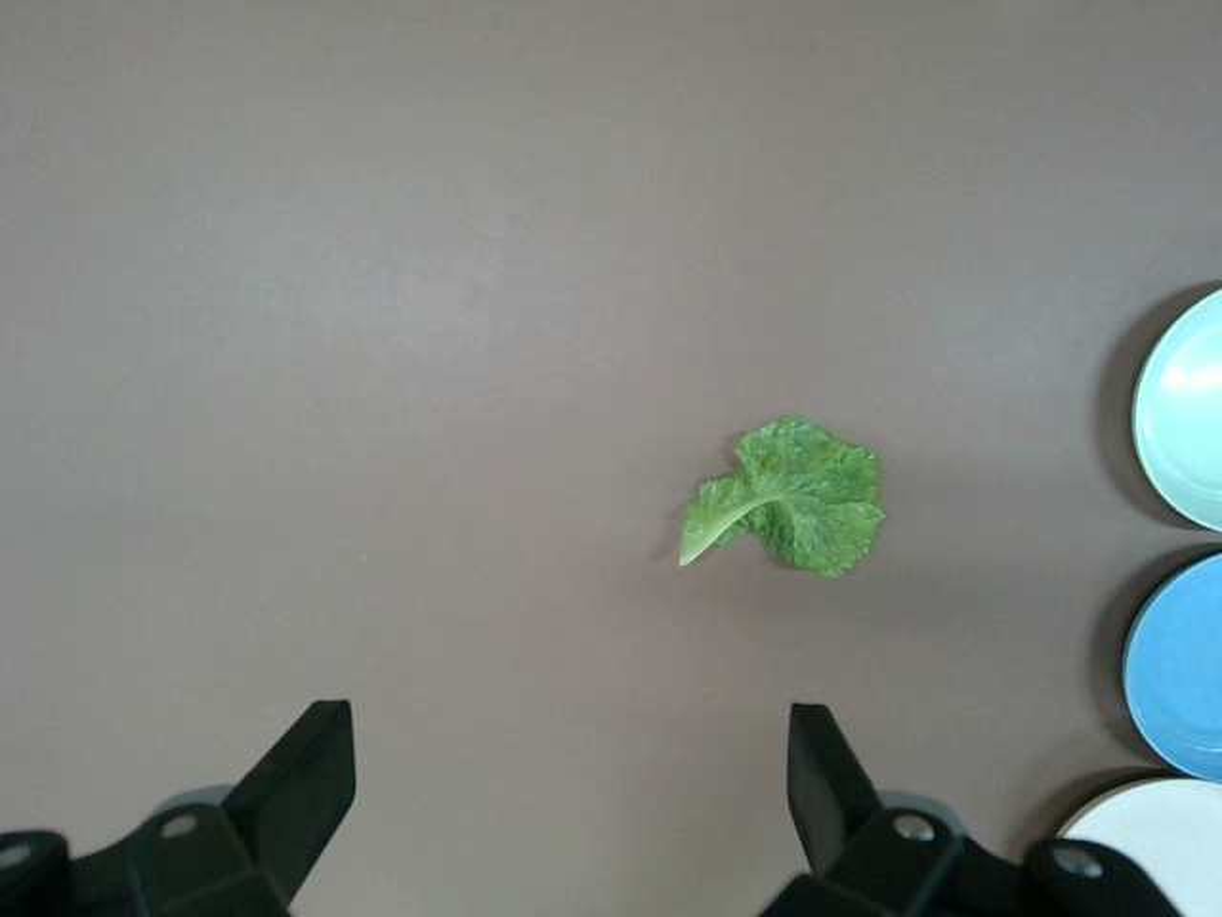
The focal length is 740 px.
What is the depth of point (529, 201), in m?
0.579
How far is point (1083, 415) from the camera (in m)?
0.590
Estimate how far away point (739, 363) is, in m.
0.592
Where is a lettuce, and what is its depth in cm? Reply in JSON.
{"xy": [799, 491], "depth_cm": 58.8}
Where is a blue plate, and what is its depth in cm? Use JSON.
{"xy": [1173, 654], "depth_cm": 60.4}
